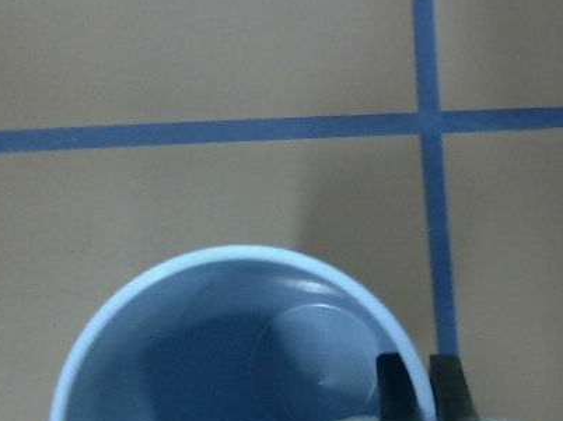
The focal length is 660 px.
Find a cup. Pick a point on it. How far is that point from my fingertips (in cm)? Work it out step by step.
Where the fingertips would meet: pixel (421, 396), depth ≈ 15.9 cm
Cup: pixel (237, 347), depth ≈ 22.0 cm
Ahead = object depth - fingertip depth = 22.0 - 15.9 = 6.1 cm
Right of the fingertips ≈ -5.7 cm
Down from the fingertips ≈ -0.2 cm
Distance = √(ahead² + right² + down²) = √(6.1² + (-5.7)² + (-0.2)²) = 8.4 cm
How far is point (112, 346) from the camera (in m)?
0.161
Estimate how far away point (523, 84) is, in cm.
29.3
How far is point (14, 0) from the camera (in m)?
0.286
